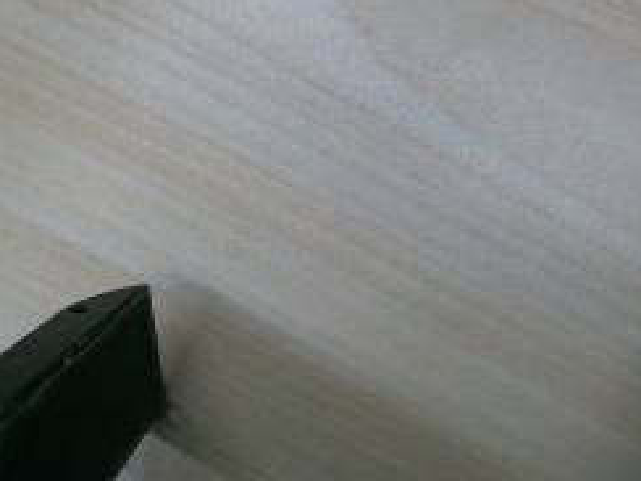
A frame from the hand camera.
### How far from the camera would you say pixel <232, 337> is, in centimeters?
around 10.0 cm

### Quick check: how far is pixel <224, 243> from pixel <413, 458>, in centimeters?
around 4.9 cm

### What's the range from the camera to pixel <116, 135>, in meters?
around 0.108 m

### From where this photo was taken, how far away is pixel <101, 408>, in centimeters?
around 7.3 cm

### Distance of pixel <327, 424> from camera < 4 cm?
no

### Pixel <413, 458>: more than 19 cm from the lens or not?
no

